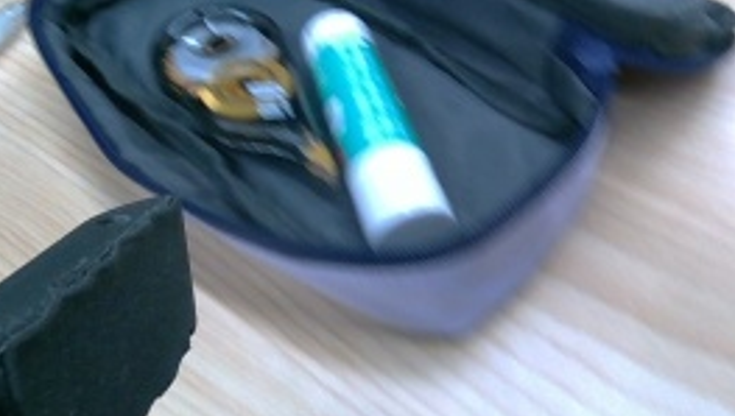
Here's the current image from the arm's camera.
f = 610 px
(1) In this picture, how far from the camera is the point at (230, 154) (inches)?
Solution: Around 8.2 in
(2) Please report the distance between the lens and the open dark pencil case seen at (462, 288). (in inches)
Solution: Around 6.4 in
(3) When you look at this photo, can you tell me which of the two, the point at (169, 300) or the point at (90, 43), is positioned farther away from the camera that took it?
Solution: The point at (90, 43)
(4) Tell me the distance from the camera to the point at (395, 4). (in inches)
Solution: Around 9.4 in
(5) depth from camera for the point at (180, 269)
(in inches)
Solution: Around 3.4 in
